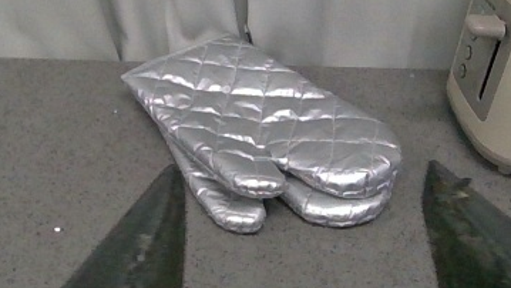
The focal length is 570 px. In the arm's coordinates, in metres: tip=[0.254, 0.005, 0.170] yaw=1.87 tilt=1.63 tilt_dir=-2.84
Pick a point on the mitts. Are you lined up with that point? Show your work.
Mitts: at (264, 130)
Going straight down, the gripper lands: below the image
Gap right in the image ≈ 0.017 m
Gap up in the image ≈ 0.367 m
Image right, in the arm's axes = (cos(yaw), sin(yaw)) = (cos(1.87), sin(1.87)) = (-0.295, 0.956)
Image up, in the arm's axes = (-sin(yaw), cos(yaw)) = (-0.956, -0.295)
Move = gap right × image right + gap up × image up = 0.017 × (-0.295, 0.956) + 0.367 × (-0.956, -0.295) = (-0.356, -0.092) m
Target = tip + move = (0.254, 0.005) + (-0.356, -0.092) = (-0.102, -0.087) m
Distance to move = √((-0.356)² + (-0.092)²) = 0.368 m
Lined up (within 0.02 m)? 0.368 ≥ 0.02, so no
